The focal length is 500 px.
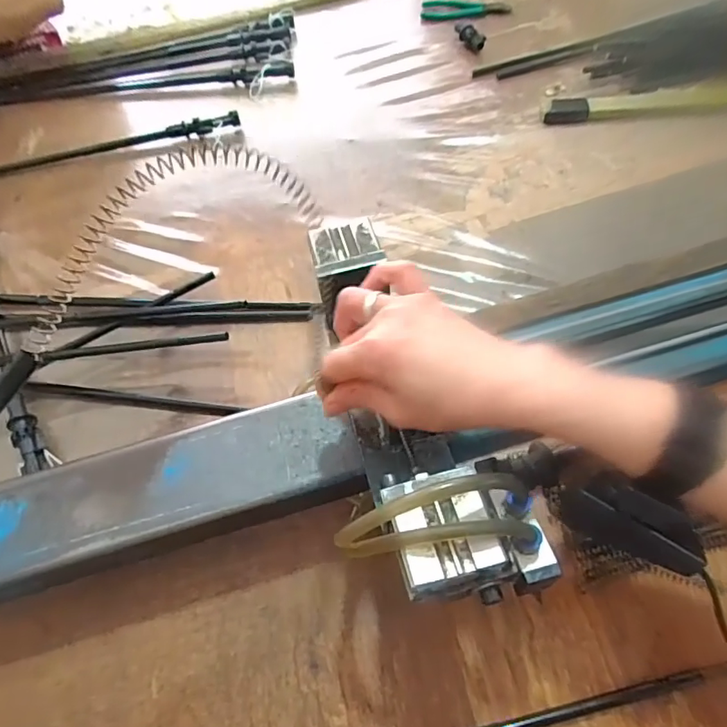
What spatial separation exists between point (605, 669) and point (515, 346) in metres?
0.255

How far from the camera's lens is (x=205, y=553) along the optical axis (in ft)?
1.377

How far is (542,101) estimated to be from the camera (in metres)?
0.708

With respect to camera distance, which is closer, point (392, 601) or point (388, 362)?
point (388, 362)

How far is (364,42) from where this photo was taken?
0.800m

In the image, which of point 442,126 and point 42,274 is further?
point 442,126

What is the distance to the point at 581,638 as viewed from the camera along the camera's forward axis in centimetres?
37.0

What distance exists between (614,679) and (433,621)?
5.08 inches

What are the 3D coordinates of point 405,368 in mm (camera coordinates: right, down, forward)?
(23, 3, 274)

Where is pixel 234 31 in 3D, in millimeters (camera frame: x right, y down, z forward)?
(-213, -547, 830)

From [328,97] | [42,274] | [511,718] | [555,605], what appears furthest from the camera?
[328,97]

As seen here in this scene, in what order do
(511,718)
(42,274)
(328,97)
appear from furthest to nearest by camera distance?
(328,97) → (42,274) → (511,718)

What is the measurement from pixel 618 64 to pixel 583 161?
0.679 feet

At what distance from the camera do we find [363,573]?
0.400 m

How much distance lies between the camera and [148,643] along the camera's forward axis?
38.9 cm

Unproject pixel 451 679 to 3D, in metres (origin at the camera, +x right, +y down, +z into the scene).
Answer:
(0.063, 0.228, 0.364)

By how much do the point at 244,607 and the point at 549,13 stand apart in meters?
0.979

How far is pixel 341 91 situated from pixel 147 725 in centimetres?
81.5

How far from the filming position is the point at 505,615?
37.8cm

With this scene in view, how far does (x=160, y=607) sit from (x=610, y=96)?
0.811 metres

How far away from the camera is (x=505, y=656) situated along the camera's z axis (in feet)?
1.199

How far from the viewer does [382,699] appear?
36.0 centimetres
